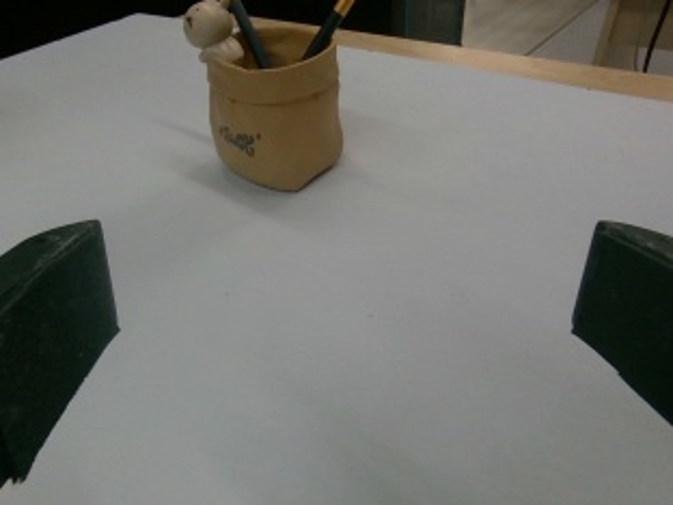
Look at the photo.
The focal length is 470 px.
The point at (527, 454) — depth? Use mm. 158 mm
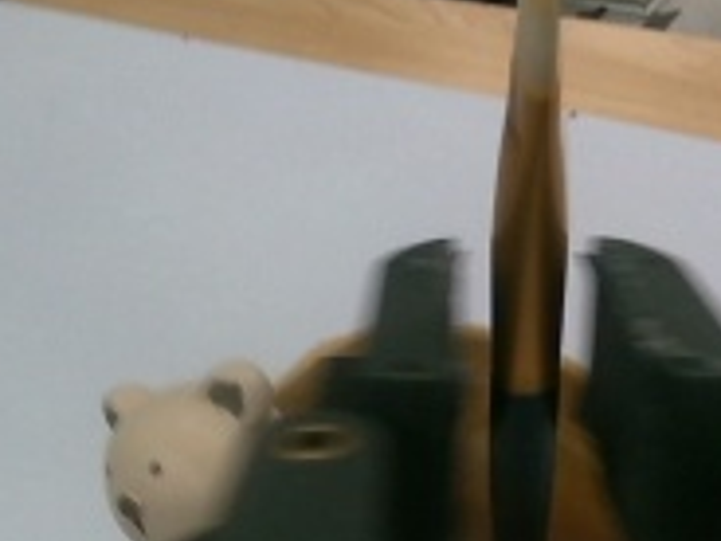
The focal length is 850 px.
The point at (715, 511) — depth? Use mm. 77 mm
